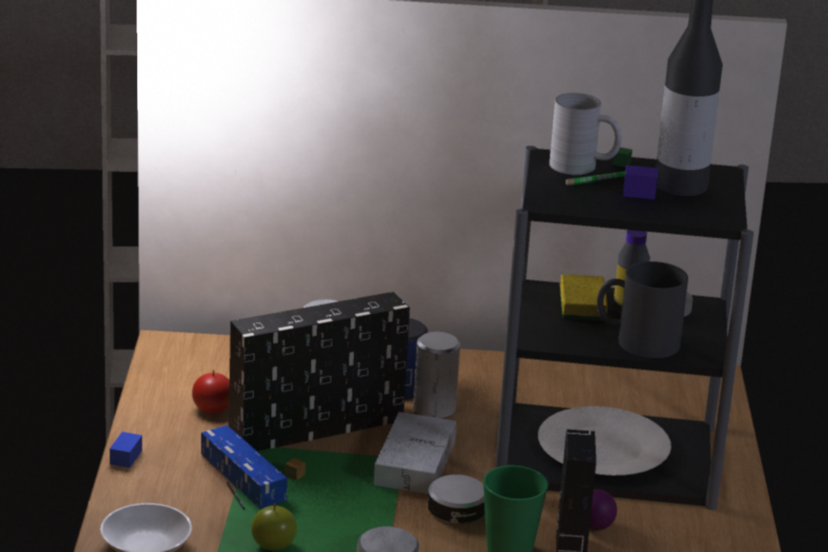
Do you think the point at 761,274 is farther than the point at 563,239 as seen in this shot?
Yes

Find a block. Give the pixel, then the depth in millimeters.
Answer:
(125,449), 3163 millimeters

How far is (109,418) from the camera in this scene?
4.741 meters

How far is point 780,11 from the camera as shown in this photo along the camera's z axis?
6.274m

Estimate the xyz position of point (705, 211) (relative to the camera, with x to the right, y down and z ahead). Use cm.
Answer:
(40.3, -8.9, 301.1)

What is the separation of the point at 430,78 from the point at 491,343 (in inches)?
18.89

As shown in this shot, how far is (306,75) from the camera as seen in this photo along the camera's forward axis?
3.405 meters

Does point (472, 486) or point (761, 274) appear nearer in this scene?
point (472, 486)

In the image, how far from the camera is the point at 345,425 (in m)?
3.281

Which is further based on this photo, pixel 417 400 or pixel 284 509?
pixel 417 400

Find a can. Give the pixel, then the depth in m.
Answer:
[436,374], 3.300 m

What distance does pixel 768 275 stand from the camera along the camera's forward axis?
5946mm

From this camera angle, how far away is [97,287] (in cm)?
567.6

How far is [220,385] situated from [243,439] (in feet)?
0.396

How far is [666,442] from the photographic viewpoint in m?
3.260

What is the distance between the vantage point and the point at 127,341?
542.6 centimetres

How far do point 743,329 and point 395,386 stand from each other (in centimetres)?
64.6

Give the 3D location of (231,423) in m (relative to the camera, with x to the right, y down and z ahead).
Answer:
(-0.272, 0.220, 3.240)

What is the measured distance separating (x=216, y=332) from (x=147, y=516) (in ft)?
2.078
